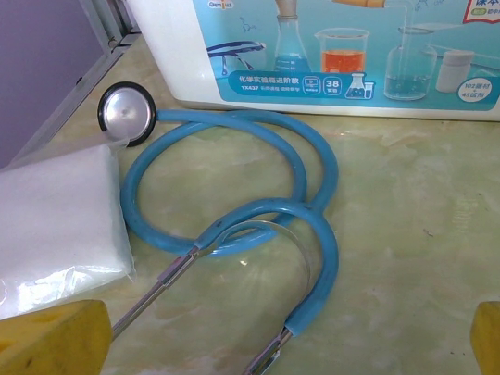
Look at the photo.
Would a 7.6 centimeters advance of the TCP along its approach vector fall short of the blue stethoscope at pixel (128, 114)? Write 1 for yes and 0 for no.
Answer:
1
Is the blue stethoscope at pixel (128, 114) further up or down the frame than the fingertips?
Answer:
Up.
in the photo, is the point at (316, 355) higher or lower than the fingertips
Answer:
Lower.
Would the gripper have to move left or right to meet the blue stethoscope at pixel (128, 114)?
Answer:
Left.
